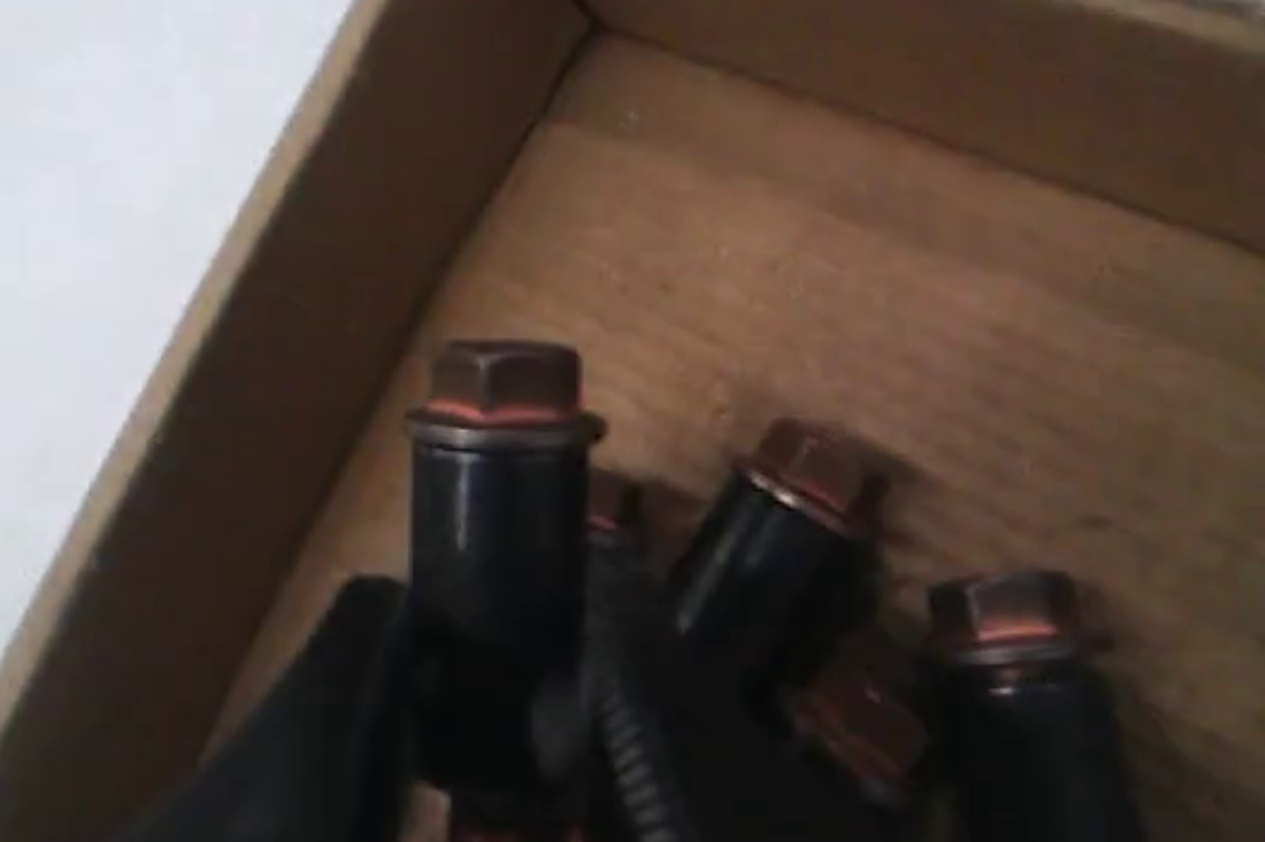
1. Find the distance between the bolt at [817, 468] and the camera. Spell it out.
Six inches
2. Let me know whether the bolt at [817, 468] exceeds 1 inch in width.
Nope
3. What's the camera's distance to the box at [913, 181]? Spell it out.
Six inches
